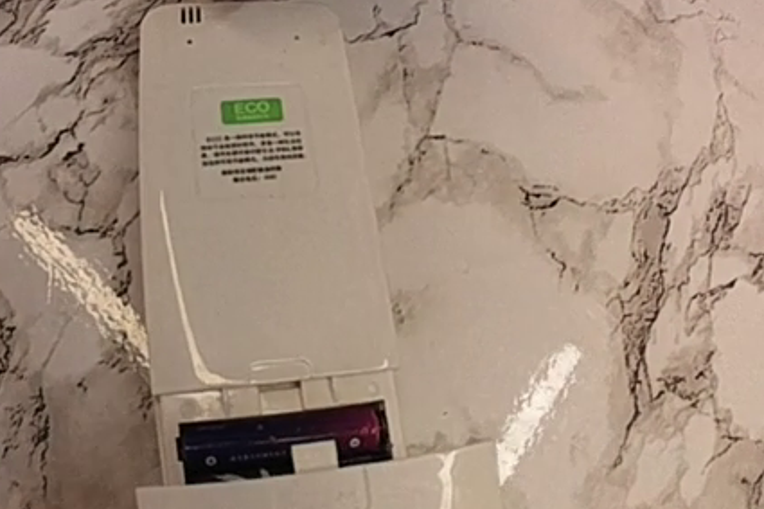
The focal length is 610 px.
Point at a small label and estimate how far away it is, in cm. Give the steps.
Position in the image: (256, 110)
Opposite edges: (221, 113), (282, 109)
Size in the image = sqrt((282 - 221)^2 + (113 - 109)^2) = 61 px
Actual size: about 1.5 cm
Depth = focal length * actual size / size in the image = 610 * 1.5 / 61 = 15.0 cm
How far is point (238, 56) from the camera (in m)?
0.15
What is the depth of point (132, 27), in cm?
16.6
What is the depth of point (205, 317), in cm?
12.7
